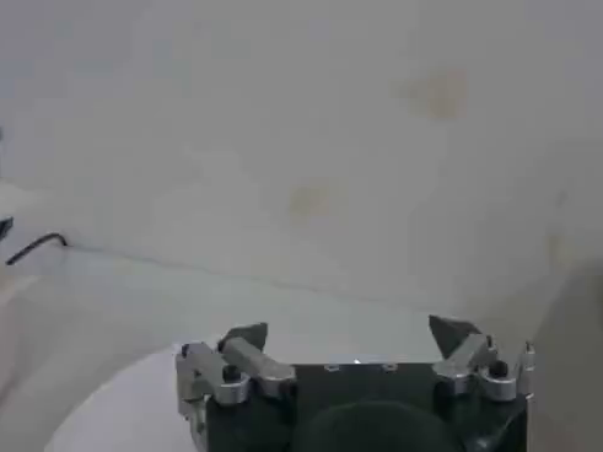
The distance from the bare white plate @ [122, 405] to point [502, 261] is 51.5 cm.
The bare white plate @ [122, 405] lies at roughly 34.8 cm from the camera.
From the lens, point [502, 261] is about 57.3 cm away.
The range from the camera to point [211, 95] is 54.5 cm.
